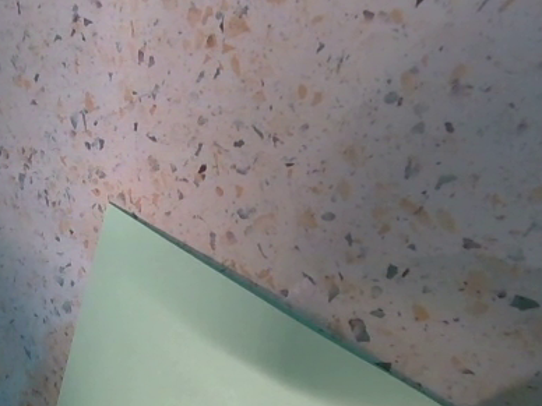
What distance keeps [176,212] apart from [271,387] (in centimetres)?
4.2

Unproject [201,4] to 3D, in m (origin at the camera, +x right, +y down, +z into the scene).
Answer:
(-0.013, -0.038, 0.109)

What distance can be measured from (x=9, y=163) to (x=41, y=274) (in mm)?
31

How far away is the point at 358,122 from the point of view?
93 mm

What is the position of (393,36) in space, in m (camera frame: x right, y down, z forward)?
(0.019, -0.026, 0.088)

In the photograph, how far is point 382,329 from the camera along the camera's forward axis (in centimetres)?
9.3

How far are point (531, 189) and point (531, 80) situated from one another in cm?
1.5

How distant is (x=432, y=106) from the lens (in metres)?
0.086

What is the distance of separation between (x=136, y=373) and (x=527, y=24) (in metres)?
0.109

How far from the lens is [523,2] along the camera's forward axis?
0.255 ft

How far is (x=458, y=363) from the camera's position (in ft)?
0.283

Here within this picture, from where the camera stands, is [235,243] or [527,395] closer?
[527,395]

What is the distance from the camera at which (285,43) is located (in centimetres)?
9.9

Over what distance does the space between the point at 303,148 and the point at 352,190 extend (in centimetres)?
1.2

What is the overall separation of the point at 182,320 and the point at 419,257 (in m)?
0.056

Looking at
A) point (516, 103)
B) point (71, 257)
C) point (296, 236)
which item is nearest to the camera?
point (516, 103)

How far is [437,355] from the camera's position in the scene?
0.088 metres

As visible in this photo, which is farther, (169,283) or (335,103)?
(169,283)

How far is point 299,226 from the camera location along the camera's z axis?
10.1 centimetres

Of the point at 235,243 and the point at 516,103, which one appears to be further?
the point at 235,243

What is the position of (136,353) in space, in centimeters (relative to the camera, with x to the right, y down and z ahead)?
(-3.2, 3.6, 12.9)

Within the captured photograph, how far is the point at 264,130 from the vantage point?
0.103 meters

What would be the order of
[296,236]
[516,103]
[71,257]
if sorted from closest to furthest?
1. [516,103]
2. [296,236]
3. [71,257]
